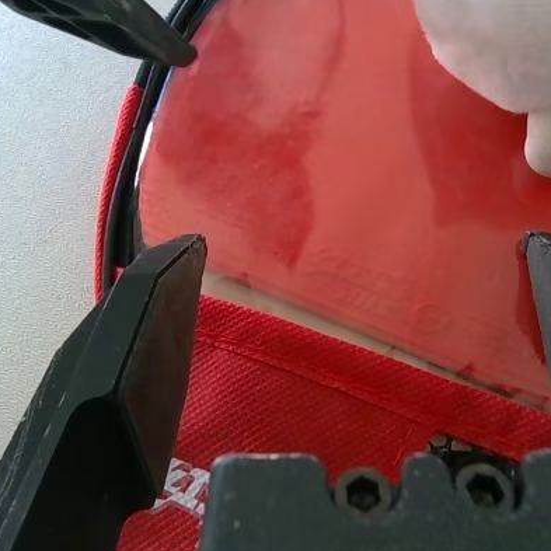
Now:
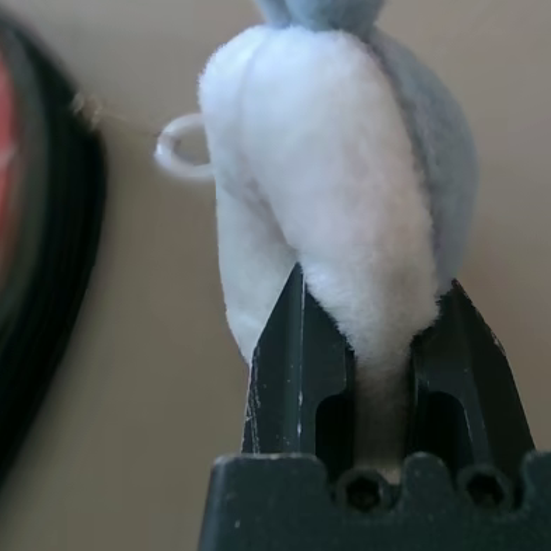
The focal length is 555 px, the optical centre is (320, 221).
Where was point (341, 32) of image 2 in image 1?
out of view
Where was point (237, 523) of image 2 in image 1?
on the gripper
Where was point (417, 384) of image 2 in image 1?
on the gripper
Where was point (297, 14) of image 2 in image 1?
out of view
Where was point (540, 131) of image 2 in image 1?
out of view
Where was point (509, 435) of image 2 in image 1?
on the gripper
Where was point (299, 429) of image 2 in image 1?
on the gripper
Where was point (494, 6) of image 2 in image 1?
out of view
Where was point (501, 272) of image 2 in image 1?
out of view
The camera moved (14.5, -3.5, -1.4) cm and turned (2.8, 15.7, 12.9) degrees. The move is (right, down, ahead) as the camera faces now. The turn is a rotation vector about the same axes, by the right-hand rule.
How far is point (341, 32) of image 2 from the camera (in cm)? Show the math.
Same point in image 1: out of view, so can't triangulate
Depth by eye ≈ 9.3 cm
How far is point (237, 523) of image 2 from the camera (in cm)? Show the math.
Same point in image 1: it moves with the camera, so can't triangulate
Depth by eye ≈ 5.5 cm
